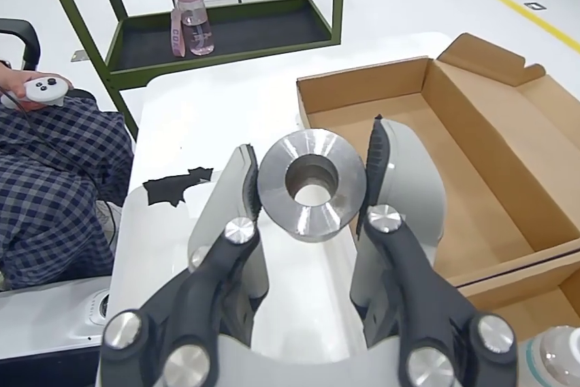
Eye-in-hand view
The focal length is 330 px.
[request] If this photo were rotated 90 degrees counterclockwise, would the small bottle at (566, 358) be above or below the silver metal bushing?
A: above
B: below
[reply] A
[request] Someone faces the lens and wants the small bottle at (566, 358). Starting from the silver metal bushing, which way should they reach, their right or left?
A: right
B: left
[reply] B
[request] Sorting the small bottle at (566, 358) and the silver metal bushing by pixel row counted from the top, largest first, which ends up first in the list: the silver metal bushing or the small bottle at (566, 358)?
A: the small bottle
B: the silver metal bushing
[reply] A
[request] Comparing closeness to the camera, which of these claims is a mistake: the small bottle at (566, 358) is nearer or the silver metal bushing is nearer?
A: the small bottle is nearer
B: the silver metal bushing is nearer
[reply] A
